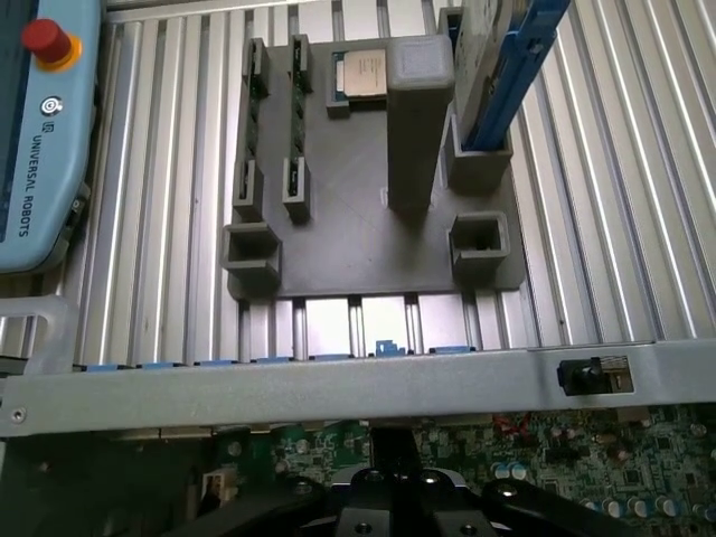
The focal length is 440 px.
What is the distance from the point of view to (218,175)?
0.350 m

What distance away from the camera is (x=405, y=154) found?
9.92 inches

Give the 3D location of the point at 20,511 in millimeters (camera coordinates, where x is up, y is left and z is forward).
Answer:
(-73, 103, 134)

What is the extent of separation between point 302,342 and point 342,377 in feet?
0.606

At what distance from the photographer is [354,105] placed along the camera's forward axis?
0.349 meters

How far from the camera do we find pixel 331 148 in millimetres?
340

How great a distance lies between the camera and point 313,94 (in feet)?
1.164

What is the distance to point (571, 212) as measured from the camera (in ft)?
1.053

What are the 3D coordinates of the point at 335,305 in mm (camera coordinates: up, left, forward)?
(-23, 15, 309)

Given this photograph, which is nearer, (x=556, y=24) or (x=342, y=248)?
(x=556, y=24)

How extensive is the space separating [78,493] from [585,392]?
17.5 cm

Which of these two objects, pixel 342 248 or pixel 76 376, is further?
pixel 342 248

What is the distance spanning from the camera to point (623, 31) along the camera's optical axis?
0.366 m

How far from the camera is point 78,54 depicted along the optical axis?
34.4 centimetres

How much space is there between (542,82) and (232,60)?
0.263m

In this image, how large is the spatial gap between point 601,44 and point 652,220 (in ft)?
0.531

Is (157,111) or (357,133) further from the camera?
(157,111)

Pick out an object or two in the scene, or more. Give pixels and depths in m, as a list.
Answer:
- grey parts holder (370, 242): 0.317 m
